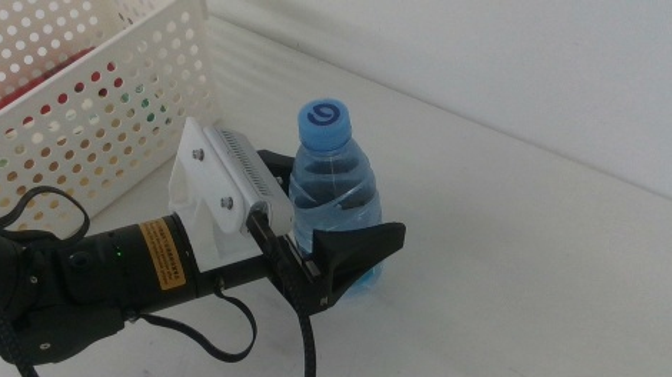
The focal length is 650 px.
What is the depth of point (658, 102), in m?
0.486
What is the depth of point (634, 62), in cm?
47.7
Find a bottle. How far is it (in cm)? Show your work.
Location: (332, 180)
Opposite edges: (291, 183), (368, 162)
Size in pixels = √((368 - 291)² + (183 - 162)²) = 80 px
True size ≈ 5.1 cm
Distance = focal length × true size / size in pixels = 650 × 5.1 / 80 = 41.4 cm
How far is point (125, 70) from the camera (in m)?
0.510
